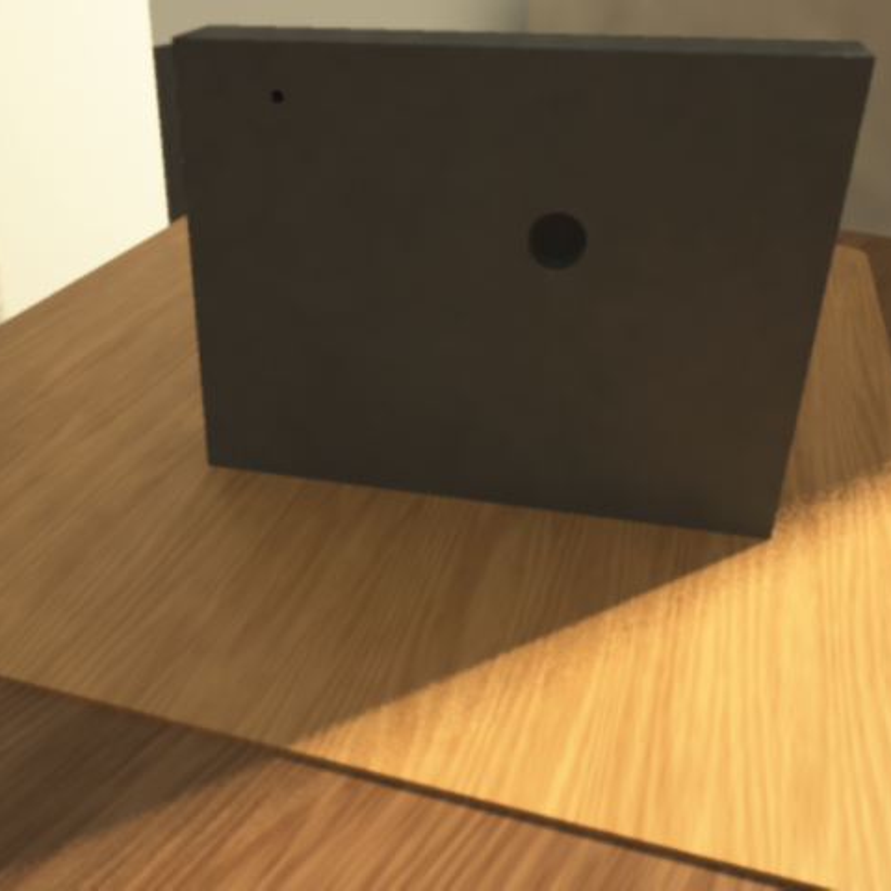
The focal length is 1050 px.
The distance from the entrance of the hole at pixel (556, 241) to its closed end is 1.1 cm.
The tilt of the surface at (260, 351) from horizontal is 90°.
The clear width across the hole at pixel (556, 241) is 1.8 cm.
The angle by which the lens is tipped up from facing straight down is 62°.
